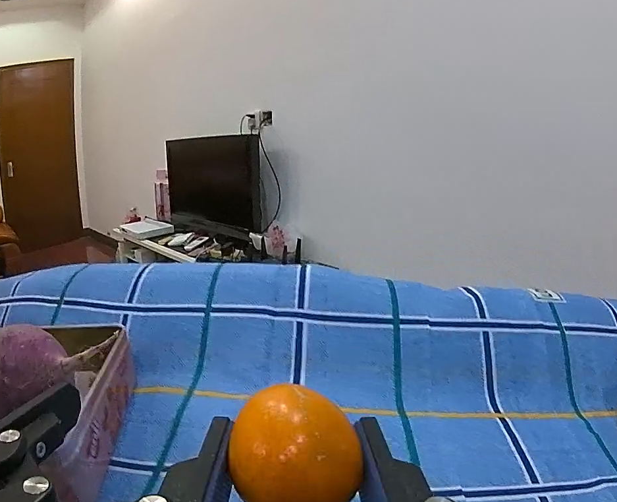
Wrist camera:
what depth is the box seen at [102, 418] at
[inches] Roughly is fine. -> 8in.
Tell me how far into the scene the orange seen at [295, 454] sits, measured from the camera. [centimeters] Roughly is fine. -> 9cm.
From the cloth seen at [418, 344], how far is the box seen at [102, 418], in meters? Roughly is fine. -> 0.24m.
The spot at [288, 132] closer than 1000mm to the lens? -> No.
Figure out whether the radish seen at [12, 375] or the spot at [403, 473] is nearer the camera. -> The spot at [403, 473].
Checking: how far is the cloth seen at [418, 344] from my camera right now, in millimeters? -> 307mm.
